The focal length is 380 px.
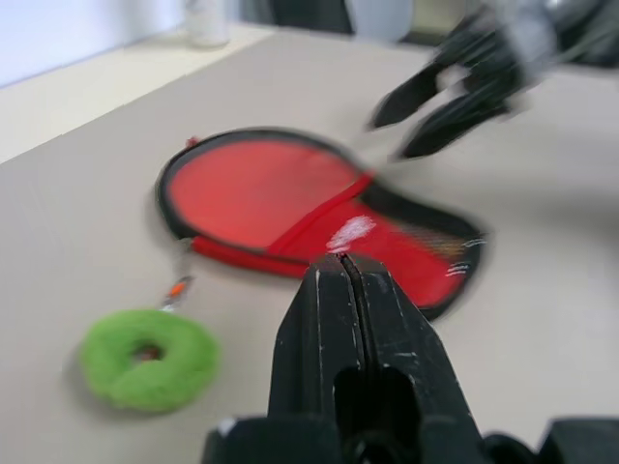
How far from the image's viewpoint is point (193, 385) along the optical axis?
189 mm

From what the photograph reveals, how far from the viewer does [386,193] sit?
337mm

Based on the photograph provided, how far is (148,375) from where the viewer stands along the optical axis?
0.608 ft

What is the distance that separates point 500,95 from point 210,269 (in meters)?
0.241

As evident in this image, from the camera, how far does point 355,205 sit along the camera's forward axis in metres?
0.323

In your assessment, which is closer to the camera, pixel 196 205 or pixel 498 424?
pixel 498 424

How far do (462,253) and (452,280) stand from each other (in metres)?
0.031

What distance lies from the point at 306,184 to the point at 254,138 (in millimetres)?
96

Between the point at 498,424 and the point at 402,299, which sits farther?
the point at 498,424

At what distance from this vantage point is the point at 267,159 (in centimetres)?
38.0

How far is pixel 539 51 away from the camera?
260 mm

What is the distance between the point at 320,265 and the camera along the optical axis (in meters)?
0.082

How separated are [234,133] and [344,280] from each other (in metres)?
0.363

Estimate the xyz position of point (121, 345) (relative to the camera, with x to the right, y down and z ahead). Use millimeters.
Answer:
(-98, 59, 198)

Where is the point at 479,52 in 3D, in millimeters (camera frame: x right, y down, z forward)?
(122, -130, 272)

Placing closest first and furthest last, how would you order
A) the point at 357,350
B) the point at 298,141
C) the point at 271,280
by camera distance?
the point at 357,350, the point at 271,280, the point at 298,141

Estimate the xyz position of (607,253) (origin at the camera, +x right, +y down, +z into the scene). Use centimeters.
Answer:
(24.4, 1.7, 30.8)

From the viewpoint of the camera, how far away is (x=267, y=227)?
0.299 metres

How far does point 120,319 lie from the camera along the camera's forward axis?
0.209 meters

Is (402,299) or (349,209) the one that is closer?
(402,299)

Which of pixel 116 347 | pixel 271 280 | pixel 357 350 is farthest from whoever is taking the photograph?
pixel 271 280

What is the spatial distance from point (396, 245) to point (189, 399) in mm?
175

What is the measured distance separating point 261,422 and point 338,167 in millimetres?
334
